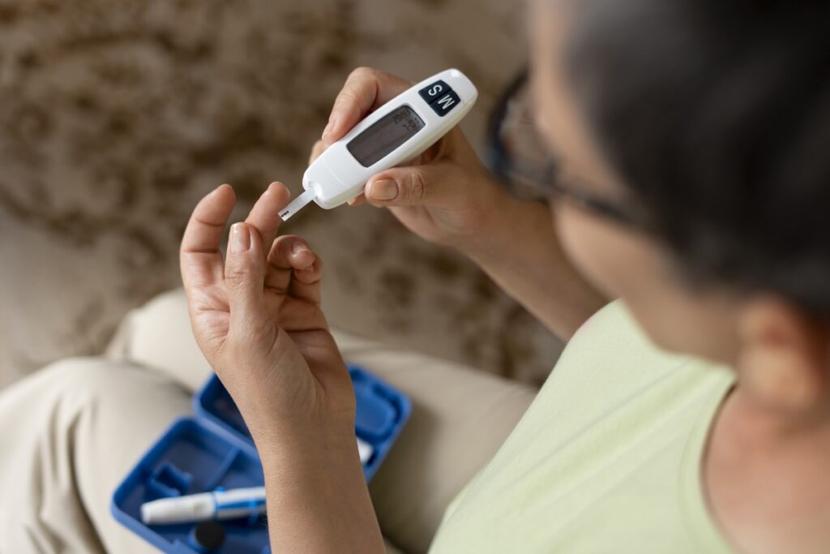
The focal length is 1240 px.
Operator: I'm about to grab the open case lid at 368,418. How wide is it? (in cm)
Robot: About 8.9 cm across.
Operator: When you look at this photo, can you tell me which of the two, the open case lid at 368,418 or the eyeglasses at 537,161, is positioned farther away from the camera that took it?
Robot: The open case lid, it's more distant.
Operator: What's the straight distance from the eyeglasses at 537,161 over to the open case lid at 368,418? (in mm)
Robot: About 385 mm, straight-line.
